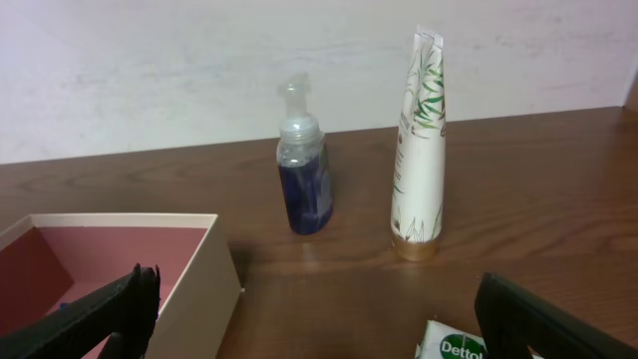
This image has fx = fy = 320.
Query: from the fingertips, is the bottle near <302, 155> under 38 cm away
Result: yep
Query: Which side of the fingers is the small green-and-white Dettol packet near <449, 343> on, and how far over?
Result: right 3.5 in
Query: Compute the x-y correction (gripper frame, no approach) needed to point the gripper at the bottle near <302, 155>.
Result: left 0.6 in; down 1.7 in
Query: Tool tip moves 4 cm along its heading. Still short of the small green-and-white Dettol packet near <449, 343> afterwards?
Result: yep
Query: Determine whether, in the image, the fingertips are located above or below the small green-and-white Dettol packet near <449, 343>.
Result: above
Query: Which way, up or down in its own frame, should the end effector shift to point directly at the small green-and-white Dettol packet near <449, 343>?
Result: down
